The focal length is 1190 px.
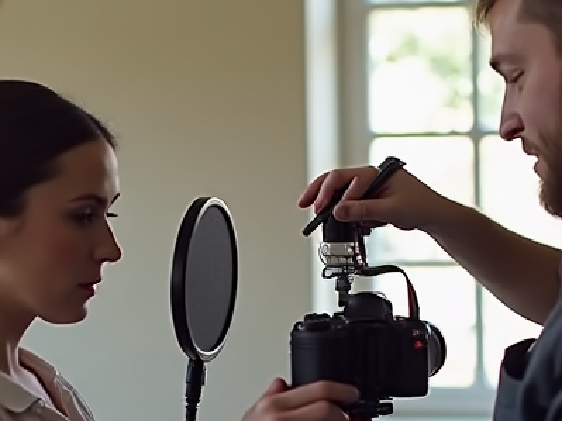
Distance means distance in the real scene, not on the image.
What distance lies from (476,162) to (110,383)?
1.05 meters

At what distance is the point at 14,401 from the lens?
3.69ft

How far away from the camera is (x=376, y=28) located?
3008mm

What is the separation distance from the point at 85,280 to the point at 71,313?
39 mm

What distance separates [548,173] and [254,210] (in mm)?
1682

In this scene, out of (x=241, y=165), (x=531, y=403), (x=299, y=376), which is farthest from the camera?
(x=241, y=165)

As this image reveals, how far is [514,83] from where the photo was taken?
106cm

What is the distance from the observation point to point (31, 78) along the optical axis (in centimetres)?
277

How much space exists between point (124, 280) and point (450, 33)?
1.02 metres

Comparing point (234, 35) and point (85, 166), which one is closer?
point (85, 166)

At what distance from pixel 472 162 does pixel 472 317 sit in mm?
383

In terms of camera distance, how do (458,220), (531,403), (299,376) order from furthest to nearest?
(458,220) > (299,376) > (531,403)

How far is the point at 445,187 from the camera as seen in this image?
9.80 ft

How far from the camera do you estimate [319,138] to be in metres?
2.78

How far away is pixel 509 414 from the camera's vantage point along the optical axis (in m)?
1.02

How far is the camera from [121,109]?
2.74m

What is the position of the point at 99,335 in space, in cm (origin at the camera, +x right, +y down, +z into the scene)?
(-42, 29, 273)

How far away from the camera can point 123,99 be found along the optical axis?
2740mm

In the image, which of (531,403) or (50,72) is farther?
(50,72)

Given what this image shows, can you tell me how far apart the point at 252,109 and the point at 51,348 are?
724mm

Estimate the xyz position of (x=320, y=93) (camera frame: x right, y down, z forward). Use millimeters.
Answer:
(91, -273, 2811)

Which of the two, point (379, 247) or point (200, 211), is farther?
point (379, 247)

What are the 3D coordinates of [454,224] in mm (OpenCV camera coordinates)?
(208, 17, 1441)
